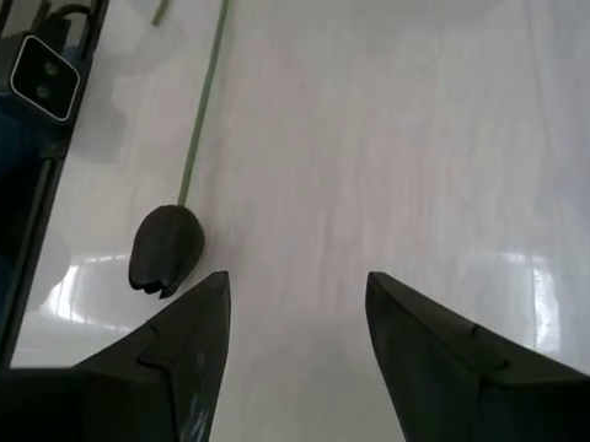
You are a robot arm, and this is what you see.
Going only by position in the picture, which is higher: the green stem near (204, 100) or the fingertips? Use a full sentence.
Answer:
The green stem near (204, 100) is higher in the picture.
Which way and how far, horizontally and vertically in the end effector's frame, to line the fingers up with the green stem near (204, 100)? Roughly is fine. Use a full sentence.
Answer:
The sideways and vertical offset from the gripper's axis to the green stem near (204, 100) is 5 centimeters left and 4 centimeters up.
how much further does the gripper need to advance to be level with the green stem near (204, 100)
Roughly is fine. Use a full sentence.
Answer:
To be level with the green stem near (204, 100), the gripper must still advance 17 centimeters.
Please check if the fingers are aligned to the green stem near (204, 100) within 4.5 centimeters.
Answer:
No
